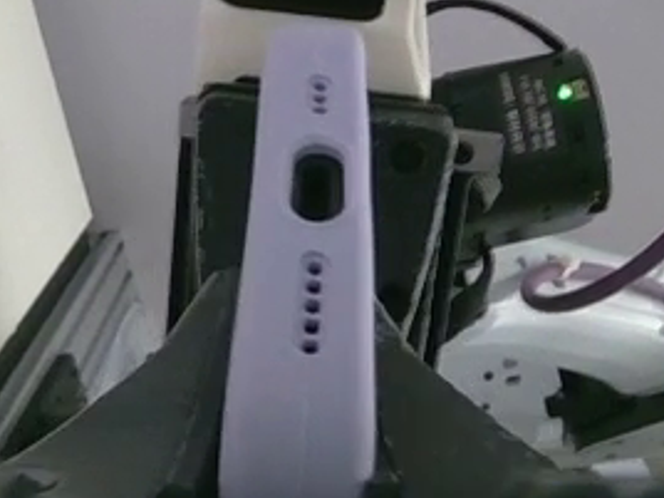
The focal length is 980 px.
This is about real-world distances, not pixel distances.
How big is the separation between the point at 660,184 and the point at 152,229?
45.8 cm

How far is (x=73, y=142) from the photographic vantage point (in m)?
0.860

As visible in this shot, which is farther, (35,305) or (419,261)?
(35,305)

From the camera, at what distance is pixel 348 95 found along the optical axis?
0.117m

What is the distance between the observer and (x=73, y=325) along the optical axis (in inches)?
29.38

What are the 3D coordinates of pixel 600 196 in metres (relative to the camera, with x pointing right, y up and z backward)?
(0.085, 0.017, -0.312)

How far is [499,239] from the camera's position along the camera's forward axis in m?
0.324

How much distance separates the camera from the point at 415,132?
0.216 m

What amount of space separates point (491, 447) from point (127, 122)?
80.4 cm

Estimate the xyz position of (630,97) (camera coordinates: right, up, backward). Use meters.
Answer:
(0.254, 0.129, -0.830)

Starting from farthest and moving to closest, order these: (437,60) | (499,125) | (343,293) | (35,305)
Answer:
1. (437,60)
2. (35,305)
3. (499,125)
4. (343,293)

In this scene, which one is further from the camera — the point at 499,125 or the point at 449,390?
the point at 499,125

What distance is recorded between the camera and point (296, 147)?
110 mm

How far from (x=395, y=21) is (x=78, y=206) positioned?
626mm

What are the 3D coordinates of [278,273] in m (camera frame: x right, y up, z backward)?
(-0.005, -0.002, -0.097)

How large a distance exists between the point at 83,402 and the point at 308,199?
0.657 m

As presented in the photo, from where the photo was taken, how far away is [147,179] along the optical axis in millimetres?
877

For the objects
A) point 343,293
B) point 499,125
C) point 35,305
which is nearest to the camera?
point 343,293

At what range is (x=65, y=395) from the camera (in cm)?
69.8

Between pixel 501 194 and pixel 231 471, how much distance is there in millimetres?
236

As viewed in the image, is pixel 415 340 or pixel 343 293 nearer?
pixel 343 293

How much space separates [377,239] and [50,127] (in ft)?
2.001

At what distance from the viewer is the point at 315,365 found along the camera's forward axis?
8.9 centimetres
